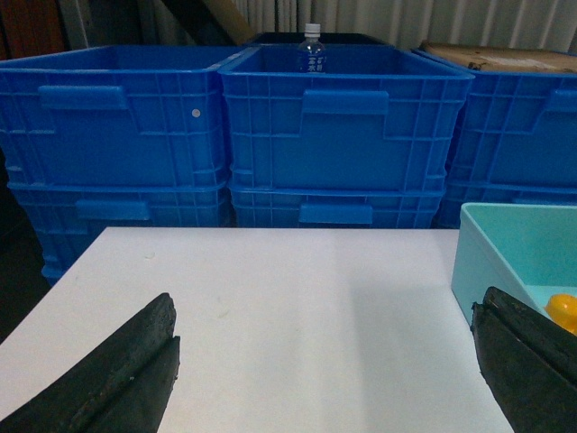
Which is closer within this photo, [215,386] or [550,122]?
[215,386]

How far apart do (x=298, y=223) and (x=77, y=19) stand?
2.227ft

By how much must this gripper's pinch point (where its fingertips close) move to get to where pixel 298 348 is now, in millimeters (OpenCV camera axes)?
(-7, 96, 246)

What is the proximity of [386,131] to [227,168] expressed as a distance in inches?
9.09

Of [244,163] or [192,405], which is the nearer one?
[192,405]

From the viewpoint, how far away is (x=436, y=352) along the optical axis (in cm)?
34.2

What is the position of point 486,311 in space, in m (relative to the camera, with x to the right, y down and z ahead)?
(0.052, 0.024, 0.099)

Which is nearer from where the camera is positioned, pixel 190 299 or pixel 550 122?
pixel 190 299

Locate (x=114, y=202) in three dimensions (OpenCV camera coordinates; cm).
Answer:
(-26.4, -3.1, 52.3)

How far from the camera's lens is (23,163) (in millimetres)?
499

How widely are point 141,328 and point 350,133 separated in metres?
0.436

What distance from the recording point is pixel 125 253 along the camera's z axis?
18.74 inches

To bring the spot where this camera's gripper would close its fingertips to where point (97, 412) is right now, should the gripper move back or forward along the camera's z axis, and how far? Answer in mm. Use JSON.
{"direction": "back", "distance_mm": 34}

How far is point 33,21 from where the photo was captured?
758 millimetres

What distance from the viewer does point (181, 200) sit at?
1.738 ft

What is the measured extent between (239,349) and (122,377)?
0.286 metres

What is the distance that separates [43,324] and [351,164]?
0.405 metres

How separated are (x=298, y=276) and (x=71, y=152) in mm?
351

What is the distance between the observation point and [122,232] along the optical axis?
1.711ft

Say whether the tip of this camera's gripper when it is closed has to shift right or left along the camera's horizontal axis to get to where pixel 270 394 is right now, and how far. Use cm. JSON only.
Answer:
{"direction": "left", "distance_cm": 3.0}

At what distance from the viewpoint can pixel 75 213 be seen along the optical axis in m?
0.538

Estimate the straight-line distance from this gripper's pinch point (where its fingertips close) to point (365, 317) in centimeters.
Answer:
29.9

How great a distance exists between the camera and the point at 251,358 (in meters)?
0.335

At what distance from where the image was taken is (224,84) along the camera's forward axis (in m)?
0.452

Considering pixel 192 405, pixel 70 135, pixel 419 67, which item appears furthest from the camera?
pixel 419 67

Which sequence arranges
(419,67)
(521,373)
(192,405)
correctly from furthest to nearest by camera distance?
(419,67) > (192,405) > (521,373)

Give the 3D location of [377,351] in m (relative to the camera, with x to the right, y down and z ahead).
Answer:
(0.076, 0.121, 0.343)
